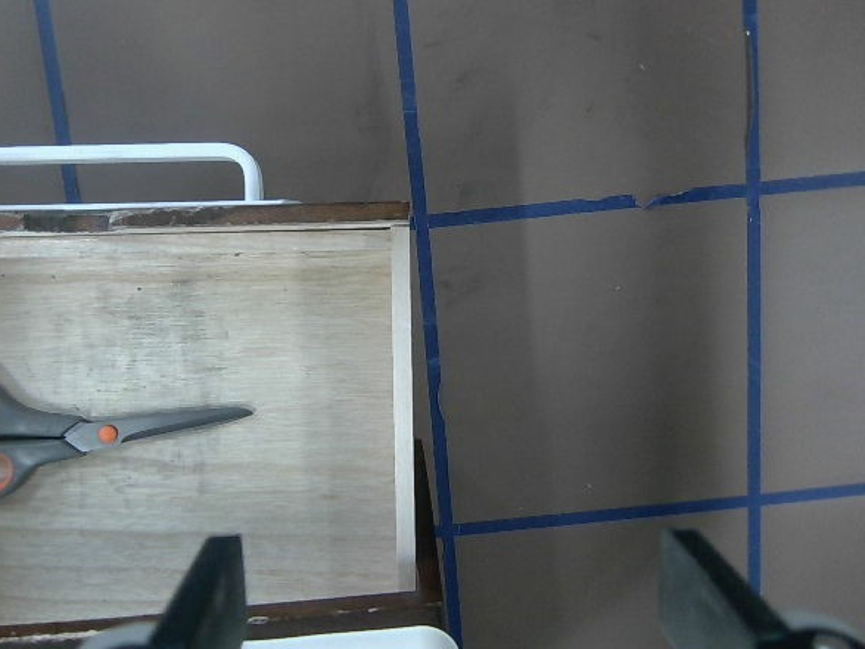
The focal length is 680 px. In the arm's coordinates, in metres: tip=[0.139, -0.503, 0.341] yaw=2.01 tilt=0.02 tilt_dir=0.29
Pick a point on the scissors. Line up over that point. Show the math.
Scissors: pixel (2, 438)
Going straight down, the gripper lands at: (415, 323)
Gap right in the image ≈ -0.231 m
Gap up in the image ≈ -0.040 m
Image right, in the arm's axes = (cos(yaw), sin(yaw)) = (cos(2.01), sin(2.01)) = (-0.425, 0.905)
Image up, in the arm's axes = (-sin(yaw), cos(yaw)) = (-0.905, -0.425)
Move = gap right × image right + gap up × image up = -0.231 × (-0.425, 0.905) + (-0.040) × (-0.905, -0.425) = (0.134, -0.192) m
New position = tip + move = (0.139, -0.503) + (0.134, -0.192) = (0.273, -0.695) m
Length of the move = √(0.134² + (-0.192)²) = 0.234 m
Lined up already (within 0.02 m)? 0.234 ≥ 0.02, so no
